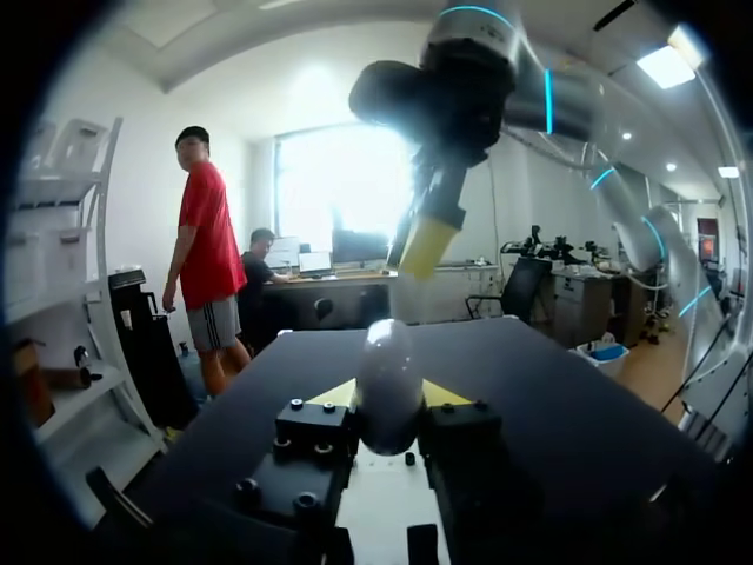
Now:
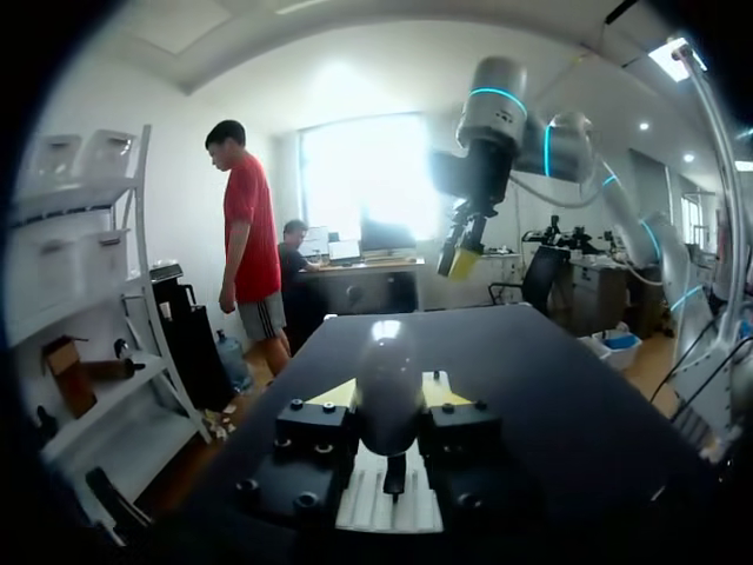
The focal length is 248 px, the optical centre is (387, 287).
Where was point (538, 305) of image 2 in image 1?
[522, 317]
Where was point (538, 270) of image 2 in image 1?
[518, 281]
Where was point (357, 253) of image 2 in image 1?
[327, 265]
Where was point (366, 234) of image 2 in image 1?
[338, 245]
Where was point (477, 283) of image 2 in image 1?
[453, 296]
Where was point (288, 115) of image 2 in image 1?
[265, 120]
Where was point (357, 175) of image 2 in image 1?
[330, 185]
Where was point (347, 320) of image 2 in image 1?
[303, 336]
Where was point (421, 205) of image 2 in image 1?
[396, 216]
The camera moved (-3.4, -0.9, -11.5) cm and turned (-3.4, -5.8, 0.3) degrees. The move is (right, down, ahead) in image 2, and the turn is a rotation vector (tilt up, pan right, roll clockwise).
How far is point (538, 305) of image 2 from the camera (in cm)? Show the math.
Same point in image 1: (522, 317)
Lens distortion: too large to triangulate
Depth by eye ≈ 132.5 cm
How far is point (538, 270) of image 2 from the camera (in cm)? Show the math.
Same point in image 1: (518, 281)
Lens distortion: too large to triangulate
Depth by eye ≈ 146.9 cm
